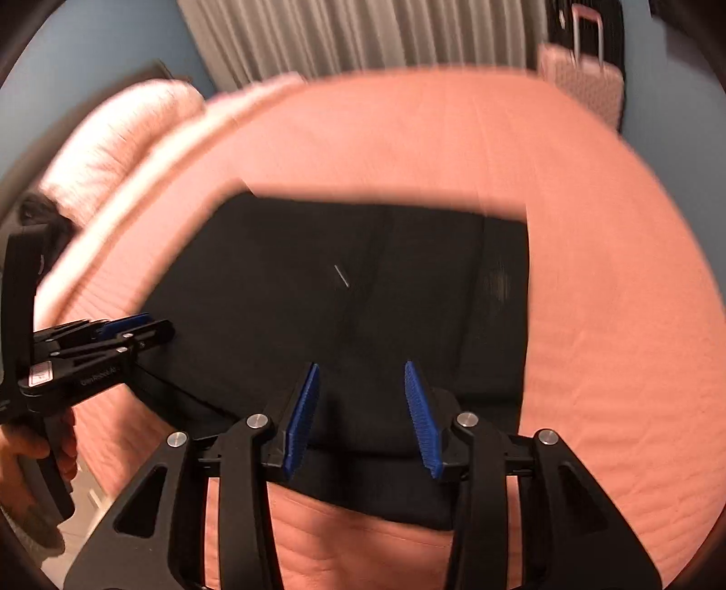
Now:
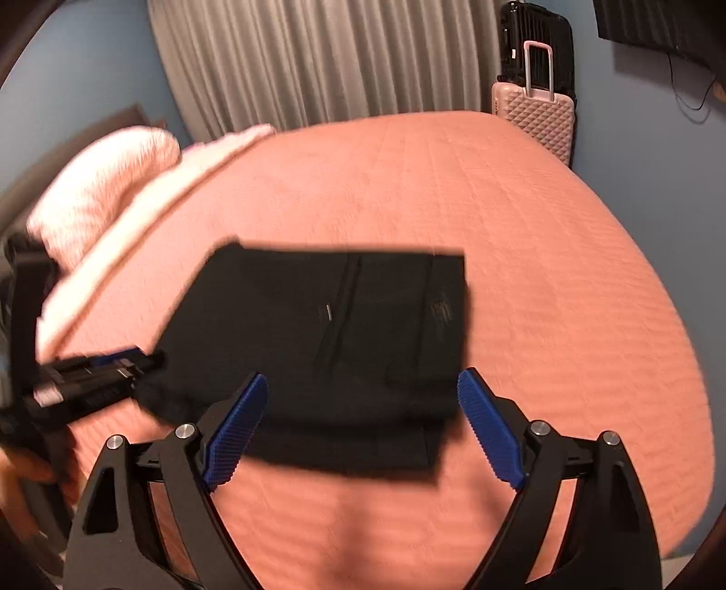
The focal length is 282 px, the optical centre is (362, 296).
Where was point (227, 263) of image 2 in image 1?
[235, 213]
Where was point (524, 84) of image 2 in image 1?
[573, 55]
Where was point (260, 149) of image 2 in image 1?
[290, 100]
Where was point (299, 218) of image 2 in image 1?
[324, 165]
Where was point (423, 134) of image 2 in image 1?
[466, 90]
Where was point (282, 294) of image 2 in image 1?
[294, 252]
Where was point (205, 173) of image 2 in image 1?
[228, 122]
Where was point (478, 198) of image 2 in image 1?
[532, 160]
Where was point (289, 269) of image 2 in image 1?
[306, 222]
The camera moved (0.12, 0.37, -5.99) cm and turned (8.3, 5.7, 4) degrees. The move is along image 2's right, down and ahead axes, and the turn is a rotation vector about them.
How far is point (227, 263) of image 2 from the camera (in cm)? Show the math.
Same point in image 1: (235, 213)
Lens distortion: too large to triangulate
Depth: about 37.7 cm
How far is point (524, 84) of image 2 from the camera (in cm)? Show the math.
Same point in image 1: (573, 55)
Lens distortion: too large to triangulate
Depth: about 84.5 cm
